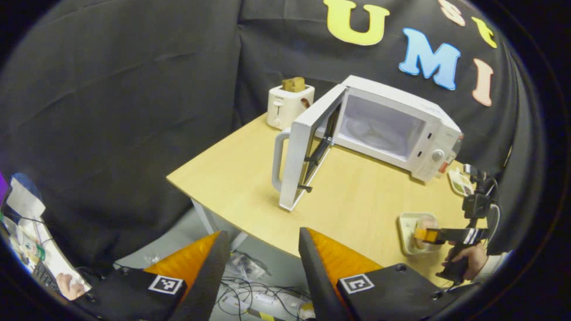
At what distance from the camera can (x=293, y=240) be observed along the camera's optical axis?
384 mm

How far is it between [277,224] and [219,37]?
3.345ft

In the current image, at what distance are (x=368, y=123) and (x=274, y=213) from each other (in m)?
0.561

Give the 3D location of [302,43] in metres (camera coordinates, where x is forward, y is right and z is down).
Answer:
(0.835, 0.117, -0.715)

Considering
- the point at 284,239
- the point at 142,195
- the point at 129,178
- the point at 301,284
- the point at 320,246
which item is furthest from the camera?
the point at 301,284

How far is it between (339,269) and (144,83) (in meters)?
0.872

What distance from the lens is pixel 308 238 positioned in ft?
0.427

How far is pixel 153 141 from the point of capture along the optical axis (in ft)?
2.318

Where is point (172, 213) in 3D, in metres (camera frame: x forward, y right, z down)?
(0.959, -0.682, 0.379)

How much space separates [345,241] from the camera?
0.392 metres

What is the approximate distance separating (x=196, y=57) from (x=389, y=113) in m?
0.910

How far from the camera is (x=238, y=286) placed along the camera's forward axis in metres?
0.785

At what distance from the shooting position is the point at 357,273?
82 millimetres

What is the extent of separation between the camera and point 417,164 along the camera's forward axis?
54.7cm

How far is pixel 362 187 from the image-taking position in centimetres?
54.5

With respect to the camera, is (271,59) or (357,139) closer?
(357,139)

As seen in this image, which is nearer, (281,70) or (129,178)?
(129,178)

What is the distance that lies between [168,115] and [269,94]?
1.600ft

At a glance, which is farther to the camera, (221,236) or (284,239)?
(284,239)

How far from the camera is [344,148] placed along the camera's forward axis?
27.87 inches

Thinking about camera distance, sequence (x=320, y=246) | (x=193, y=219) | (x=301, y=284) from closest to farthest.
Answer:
(x=320, y=246) → (x=301, y=284) → (x=193, y=219)

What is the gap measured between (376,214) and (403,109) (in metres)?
0.368

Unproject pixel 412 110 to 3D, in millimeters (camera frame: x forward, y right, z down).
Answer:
(470, 403, -170)
